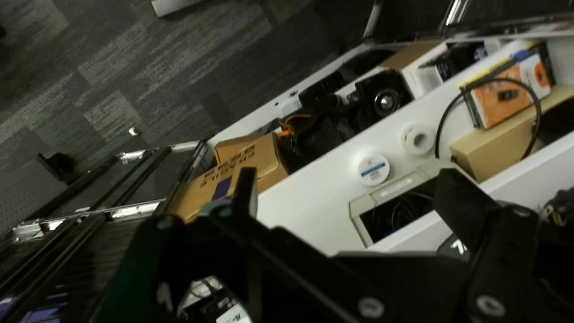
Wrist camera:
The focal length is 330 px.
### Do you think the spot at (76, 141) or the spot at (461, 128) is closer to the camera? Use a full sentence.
For the spot at (76, 141) versus the spot at (461, 128), closer to the camera is the spot at (461, 128).

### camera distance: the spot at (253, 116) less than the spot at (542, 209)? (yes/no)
no

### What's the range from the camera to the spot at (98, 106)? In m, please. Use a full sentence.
The range from the camera to the spot at (98, 106) is 1.59 m.

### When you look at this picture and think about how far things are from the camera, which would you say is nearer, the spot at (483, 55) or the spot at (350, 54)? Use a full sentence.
In this photo, of the spot at (483, 55) and the spot at (350, 54), the one closer to the camera is the spot at (483, 55).

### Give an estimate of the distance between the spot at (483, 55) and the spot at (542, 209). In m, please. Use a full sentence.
As the crow flies, the spot at (483, 55) to the spot at (542, 209) is 0.38 m.

